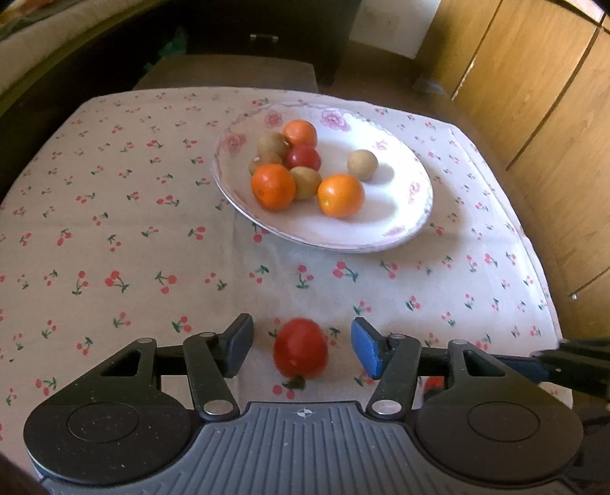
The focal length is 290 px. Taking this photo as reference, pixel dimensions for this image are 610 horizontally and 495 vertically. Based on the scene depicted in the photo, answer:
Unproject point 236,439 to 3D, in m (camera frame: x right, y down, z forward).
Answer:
(-0.014, 0.038, 0.050)

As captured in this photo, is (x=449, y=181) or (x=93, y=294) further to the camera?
(x=449, y=181)

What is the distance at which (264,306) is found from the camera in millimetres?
179

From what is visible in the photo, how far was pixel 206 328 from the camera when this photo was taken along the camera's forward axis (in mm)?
164

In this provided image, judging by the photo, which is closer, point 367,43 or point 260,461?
point 260,461

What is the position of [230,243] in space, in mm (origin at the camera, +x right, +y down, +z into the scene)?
(-52, -10, 198)

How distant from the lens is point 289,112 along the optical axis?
0.861ft

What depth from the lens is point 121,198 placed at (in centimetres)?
19.8

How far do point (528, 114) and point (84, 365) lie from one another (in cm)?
100.6

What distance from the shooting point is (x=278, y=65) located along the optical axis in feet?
1.318

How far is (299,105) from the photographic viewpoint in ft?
0.866

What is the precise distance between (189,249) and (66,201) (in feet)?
0.443

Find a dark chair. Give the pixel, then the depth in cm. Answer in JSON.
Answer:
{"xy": [228, 72], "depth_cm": 36.0}

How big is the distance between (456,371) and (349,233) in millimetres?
152

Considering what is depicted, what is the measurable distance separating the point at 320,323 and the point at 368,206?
0.361 ft

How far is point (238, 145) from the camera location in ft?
0.750

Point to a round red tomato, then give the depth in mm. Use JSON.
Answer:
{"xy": [300, 354], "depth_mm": 140}

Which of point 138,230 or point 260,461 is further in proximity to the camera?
point 138,230

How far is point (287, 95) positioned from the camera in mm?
322

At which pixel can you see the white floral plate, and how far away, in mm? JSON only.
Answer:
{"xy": [412, 213], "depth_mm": 215}
